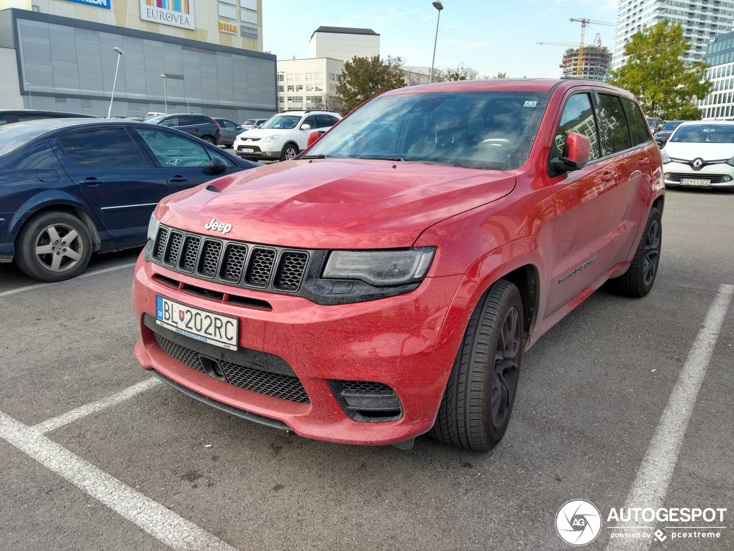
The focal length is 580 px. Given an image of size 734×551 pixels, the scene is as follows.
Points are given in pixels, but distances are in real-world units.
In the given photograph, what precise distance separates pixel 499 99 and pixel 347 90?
182 ft

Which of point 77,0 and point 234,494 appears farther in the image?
point 77,0

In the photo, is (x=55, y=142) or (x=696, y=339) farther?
(x=55, y=142)

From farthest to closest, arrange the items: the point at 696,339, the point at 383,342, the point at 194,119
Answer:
the point at 194,119 > the point at 696,339 > the point at 383,342

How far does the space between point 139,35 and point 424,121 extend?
6000 centimetres

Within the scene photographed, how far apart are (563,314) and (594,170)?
0.90 metres

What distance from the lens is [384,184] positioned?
8.63 feet

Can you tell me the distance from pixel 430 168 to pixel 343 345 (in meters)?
1.26

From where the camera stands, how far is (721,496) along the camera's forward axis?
2311mm

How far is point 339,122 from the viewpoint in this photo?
421cm

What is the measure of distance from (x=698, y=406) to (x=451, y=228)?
189 centimetres

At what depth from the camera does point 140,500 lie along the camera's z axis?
2256 millimetres

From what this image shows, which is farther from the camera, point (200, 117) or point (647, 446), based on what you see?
point (200, 117)

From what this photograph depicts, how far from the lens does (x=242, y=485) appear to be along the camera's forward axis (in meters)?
2.37

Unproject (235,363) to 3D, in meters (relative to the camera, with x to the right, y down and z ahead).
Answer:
(-0.52, 0.35, 2.31)

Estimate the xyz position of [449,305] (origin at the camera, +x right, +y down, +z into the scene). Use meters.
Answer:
(0.31, 0.11, 2.14)

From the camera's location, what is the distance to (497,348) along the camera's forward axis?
8.23 feet

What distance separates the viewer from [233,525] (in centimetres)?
214

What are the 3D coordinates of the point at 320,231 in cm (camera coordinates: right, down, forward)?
(-17, -16, 217)

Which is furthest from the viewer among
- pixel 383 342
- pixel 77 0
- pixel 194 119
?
pixel 77 0

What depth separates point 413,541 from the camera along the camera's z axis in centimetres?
205

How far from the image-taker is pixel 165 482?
2.38 meters

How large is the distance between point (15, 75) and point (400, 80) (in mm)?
32839
